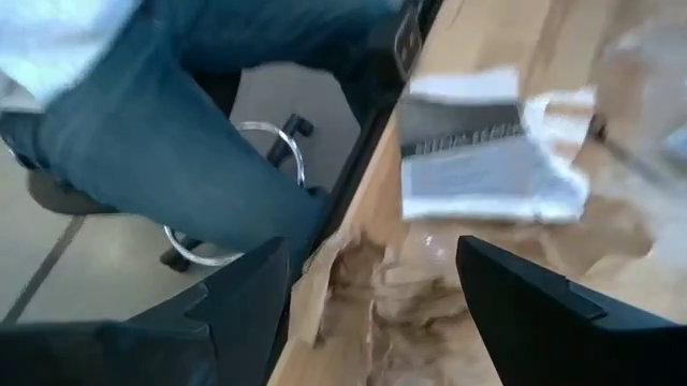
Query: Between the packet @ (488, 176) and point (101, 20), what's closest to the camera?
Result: The packet @ (488, 176)
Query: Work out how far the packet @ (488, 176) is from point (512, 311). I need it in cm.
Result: Roughly 18.4 centimeters
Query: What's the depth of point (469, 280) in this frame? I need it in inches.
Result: Roughly 3.8 inches
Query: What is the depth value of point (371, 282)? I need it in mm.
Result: Roughly 251 millimeters
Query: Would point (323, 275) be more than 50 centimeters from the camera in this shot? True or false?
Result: False
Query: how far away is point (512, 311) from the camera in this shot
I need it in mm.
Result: Roughly 77 millimeters
